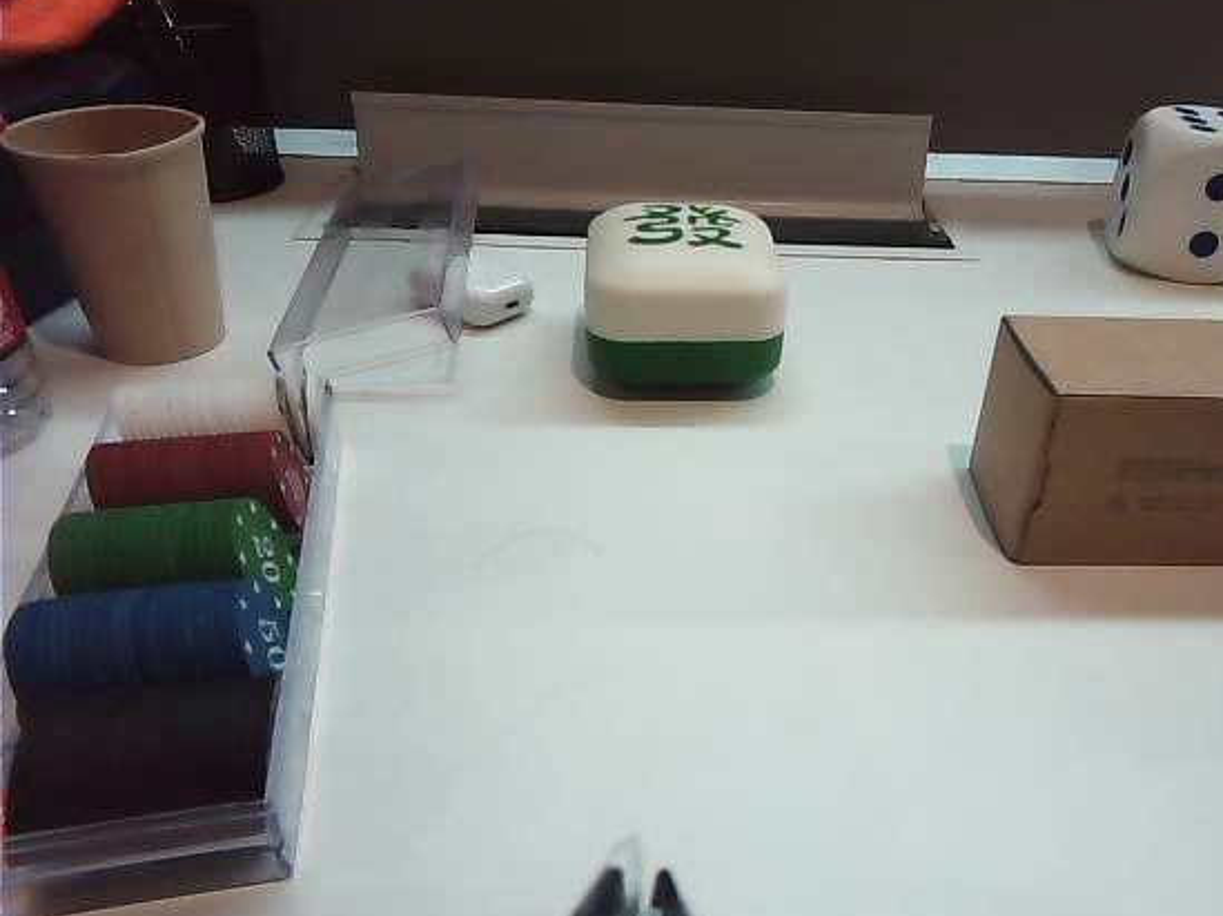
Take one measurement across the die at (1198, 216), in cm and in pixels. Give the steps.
Physical size ~ 10.1 cm
Opposite edges: (1188, 281), (1217, 108)
Size in the image = sqrt((1217 - 1188)**2 + (281 - 108)**2) = 175 px
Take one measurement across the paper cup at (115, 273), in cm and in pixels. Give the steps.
Physical size ~ 10.8 cm
Opposite edges: (99, 108), (125, 363)
Size in the image = sqrt((125 - 99)**2 + (363 - 108)**2) = 256 px
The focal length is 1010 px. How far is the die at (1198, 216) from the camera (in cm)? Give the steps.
Depth = focal length * physical size / size in the image = 1010 * 10.1 / 175 = 58.3 cm
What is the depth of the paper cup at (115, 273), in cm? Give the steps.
Depth = focal length * physical size / size in the image = 1010 * 10.8 / 256 = 42.6 cm
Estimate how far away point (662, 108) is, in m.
0.654
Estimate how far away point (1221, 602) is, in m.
0.349
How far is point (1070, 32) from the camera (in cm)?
66.7
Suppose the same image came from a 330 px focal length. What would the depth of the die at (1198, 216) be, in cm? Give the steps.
Depth = focal length * physical size / size in the image = 330 * 10.1 / 175 = 19.0 cm
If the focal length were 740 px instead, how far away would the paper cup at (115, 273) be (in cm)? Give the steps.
Depth = focal length * physical size / size in the image = 740 * 10.8 / 256 = 31.2 cm
